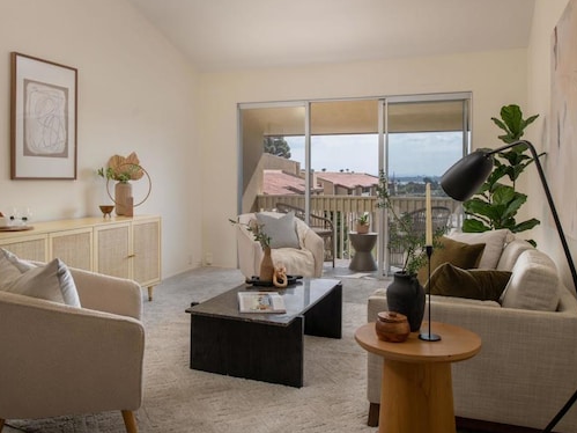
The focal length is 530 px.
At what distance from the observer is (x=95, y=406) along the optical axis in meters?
2.00

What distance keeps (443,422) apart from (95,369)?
1.29 m

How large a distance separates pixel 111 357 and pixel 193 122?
494 centimetres

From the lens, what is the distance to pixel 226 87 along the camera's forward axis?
6593mm

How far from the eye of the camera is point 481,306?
7.47 feet

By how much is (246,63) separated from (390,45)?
171cm

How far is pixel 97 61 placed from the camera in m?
4.78

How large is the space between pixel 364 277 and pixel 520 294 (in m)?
3.94

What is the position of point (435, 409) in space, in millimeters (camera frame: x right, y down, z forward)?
(512, 673, 1855)

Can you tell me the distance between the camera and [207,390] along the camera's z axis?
277 cm

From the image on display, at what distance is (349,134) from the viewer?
632 centimetres

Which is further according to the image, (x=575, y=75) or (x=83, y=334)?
(x=575, y=75)

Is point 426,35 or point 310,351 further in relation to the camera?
point 426,35

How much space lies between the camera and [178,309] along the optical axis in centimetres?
448

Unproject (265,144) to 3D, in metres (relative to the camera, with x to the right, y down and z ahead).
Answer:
(-0.29, -0.91, 6.60)

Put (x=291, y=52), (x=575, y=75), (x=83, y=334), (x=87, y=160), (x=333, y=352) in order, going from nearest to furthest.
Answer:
(x=83, y=334) → (x=575, y=75) → (x=333, y=352) → (x=87, y=160) → (x=291, y=52)

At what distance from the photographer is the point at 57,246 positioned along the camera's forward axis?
3628 mm

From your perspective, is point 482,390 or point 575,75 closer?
point 482,390

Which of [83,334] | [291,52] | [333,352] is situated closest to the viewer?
[83,334]

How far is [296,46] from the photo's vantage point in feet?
19.1

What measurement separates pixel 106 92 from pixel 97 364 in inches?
141

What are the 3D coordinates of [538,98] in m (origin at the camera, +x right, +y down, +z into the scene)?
(2.12, -1.00, 4.55)

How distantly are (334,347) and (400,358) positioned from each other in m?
1.83
